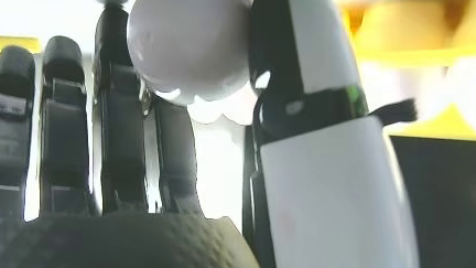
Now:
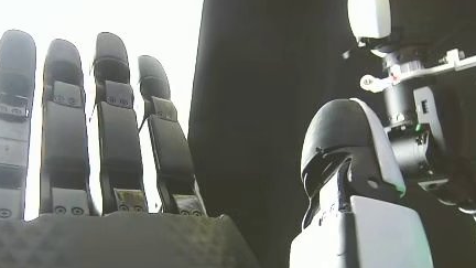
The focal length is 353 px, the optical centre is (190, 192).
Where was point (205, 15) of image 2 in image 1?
[249, 190]
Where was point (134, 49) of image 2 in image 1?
hidden
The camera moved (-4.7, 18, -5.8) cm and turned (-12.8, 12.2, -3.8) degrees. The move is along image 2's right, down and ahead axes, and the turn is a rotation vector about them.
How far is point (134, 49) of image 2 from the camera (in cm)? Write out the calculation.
In image 1: hidden, so can't triangulate
Depth by eye ≈ 51.1 cm
